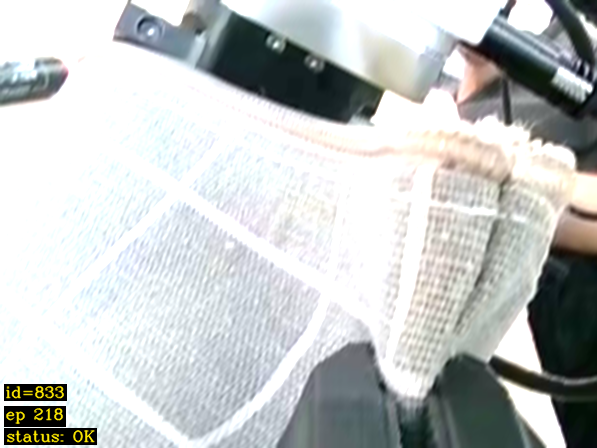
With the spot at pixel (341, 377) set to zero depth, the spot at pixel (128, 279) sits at fifty-nine millimetres.
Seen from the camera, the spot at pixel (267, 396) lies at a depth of one hundred fifteen millimetres.
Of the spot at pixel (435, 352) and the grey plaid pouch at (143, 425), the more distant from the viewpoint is the grey plaid pouch at (143, 425).
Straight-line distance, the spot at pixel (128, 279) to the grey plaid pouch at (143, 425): twenty-nine millimetres.
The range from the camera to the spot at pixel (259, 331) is one hundred twenty-two millimetres.
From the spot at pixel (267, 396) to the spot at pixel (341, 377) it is thirty-seven millimetres.
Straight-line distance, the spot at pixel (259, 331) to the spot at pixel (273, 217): twenty-one millimetres.
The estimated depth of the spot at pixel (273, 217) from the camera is one hundred thirty-two millimetres.
